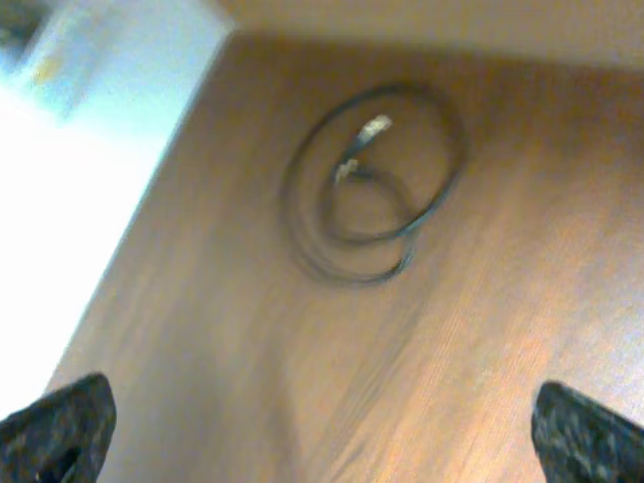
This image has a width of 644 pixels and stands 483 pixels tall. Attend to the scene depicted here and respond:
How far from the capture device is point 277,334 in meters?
0.430

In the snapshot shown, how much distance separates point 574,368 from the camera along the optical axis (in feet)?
1.013

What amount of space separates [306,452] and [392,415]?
0.085 meters

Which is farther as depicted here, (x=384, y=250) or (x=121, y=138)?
(x=121, y=138)

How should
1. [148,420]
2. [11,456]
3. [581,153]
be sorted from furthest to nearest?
[148,420] → [581,153] → [11,456]

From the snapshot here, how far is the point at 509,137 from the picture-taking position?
0.387 m

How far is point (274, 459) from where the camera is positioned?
389 millimetres

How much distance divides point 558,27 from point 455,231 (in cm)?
18.4

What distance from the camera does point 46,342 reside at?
55.5 centimetres

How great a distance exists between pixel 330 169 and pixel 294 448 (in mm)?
274

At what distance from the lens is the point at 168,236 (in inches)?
21.54

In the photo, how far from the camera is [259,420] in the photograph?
40.8cm

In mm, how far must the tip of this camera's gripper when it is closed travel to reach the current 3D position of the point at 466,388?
278

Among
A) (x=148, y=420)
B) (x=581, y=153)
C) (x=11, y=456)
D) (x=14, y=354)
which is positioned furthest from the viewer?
(x=14, y=354)

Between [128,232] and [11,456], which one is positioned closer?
[11,456]

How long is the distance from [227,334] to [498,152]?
0.320m

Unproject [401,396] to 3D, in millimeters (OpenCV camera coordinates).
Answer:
(66, 127, 357)

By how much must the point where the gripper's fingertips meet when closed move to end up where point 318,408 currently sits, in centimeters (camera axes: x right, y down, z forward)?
(-0.4, 11.3, 29.1)

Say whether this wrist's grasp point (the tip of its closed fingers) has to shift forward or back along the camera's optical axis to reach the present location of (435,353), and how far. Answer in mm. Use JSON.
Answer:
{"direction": "forward", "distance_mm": 261}

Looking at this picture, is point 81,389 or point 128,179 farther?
point 128,179

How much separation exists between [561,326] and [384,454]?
170mm

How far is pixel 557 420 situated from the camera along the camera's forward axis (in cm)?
8.5

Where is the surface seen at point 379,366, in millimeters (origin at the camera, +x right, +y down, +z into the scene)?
(49, 108, 373)

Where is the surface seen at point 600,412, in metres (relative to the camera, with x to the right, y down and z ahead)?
(0.049, 0.030, 0.075)

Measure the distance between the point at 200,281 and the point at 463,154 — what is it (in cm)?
31.2

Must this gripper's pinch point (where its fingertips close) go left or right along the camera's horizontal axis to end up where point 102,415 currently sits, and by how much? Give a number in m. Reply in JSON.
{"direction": "left", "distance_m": 0.046}

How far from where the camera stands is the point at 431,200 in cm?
40.2
